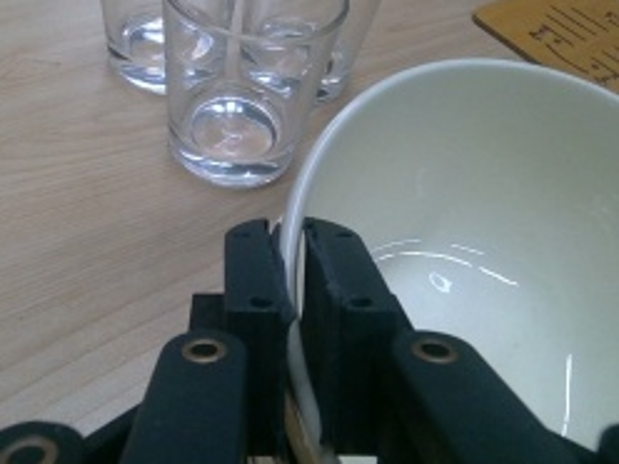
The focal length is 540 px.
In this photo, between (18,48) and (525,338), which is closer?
(525,338)

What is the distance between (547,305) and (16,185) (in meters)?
0.213

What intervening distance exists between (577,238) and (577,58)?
0.274 meters

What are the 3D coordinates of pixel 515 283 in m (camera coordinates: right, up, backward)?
(0.063, -0.016, -0.179)

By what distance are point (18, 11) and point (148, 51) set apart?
0.106 m

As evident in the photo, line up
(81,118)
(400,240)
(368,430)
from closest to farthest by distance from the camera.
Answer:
(368,430) → (400,240) → (81,118)

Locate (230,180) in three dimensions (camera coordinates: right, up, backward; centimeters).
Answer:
(-3.7, 2.4, -25.1)

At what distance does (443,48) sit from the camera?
37.0 cm

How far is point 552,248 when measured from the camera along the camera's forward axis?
0.562ft

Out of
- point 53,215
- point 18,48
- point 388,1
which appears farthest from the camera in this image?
point 388,1

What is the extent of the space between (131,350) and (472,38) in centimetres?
31.2

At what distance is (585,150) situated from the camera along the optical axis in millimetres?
153

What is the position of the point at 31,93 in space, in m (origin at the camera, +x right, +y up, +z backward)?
(-0.143, 0.072, -0.262)

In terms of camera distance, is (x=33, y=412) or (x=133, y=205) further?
(x=133, y=205)

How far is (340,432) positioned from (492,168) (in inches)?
4.27

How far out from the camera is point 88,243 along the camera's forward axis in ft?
0.718

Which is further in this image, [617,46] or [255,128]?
[617,46]

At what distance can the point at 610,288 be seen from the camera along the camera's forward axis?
164 mm

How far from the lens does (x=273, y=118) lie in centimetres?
22.5

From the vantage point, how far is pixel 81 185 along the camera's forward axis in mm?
235

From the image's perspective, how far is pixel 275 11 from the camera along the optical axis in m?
0.249

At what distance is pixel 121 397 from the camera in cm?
18.5

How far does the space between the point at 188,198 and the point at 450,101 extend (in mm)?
141
